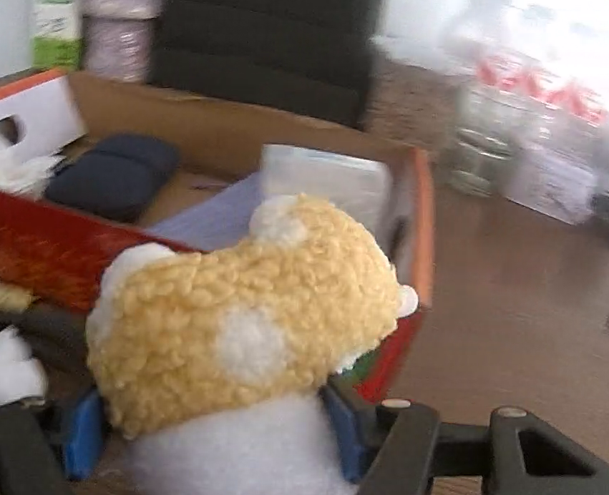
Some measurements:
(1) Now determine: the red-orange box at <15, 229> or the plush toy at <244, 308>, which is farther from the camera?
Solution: red-orange box
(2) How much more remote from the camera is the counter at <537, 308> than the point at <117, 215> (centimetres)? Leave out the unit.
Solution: 5.9
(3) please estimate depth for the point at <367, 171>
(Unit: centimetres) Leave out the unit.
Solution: 35.1
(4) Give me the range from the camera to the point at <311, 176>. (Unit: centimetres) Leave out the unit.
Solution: 34.6
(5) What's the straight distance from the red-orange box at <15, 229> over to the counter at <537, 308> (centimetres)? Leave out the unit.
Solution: 36.7
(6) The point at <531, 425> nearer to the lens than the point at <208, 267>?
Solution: Yes
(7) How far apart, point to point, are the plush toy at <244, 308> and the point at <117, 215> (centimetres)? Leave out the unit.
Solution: 24.2
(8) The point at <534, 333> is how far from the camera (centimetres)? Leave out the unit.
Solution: 35.9
